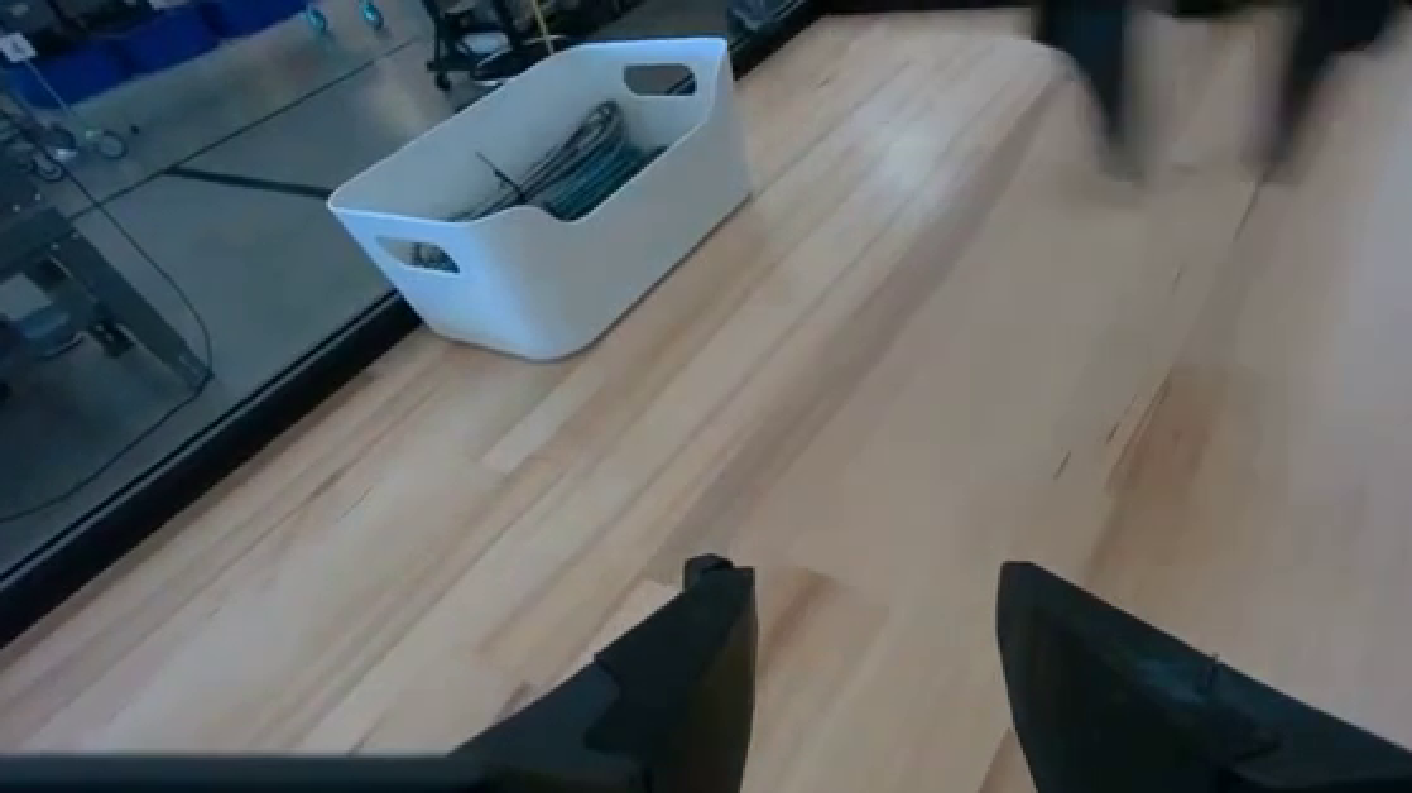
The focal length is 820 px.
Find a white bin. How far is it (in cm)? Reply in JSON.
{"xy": [551, 276], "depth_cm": 38.1}
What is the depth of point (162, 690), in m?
0.307
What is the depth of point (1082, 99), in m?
0.486
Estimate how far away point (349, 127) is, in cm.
369.6
